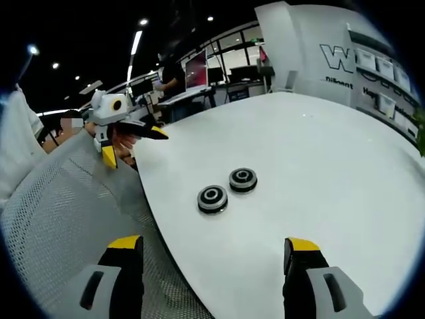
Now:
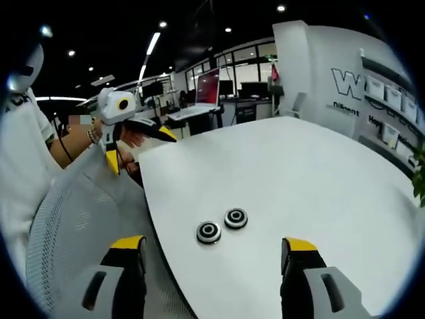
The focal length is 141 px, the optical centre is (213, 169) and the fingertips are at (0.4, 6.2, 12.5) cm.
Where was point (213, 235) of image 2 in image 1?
[217, 200]
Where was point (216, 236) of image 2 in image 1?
[221, 202]
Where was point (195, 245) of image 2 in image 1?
[197, 216]
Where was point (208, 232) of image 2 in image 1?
[211, 197]
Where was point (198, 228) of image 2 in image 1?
[199, 195]
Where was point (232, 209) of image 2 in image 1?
[237, 169]
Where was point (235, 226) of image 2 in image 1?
[243, 188]
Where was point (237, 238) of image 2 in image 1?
[247, 201]
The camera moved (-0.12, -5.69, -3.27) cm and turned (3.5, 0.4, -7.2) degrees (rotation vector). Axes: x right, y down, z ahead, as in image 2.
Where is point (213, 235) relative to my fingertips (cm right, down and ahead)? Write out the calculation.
In image 1: (217, 200)
Lens distortion: too large to triangulate
Estimated depth ≈ 21.3 cm
Right of the camera ≈ -0.1 cm
Down from the camera ≈ 10.8 cm
From the fingertips = (right, down, depth) - fingertips = (-0.1, 10.8, 21.3) - (0.4, 6.2, 12.5) = (-0.5, 4.6, 8.8) cm
If I closed now, would that point be between the fingertips? no
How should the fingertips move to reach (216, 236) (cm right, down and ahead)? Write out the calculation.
In image 1: (221, 202)
Lens distortion: too large to triangulate
Estimated depth ≈ 21.2 cm
Right of the camera ≈ 0.5 cm
Down from the camera ≈ 11.0 cm
From the fingertips = (right, down, depth) - fingertips = (0.5, 11.0, 21.2) - (0.4, 6.2, 12.5) = (0.1, 4.8, 8.7) cm
If I closed now, would that point be between the fingertips? no
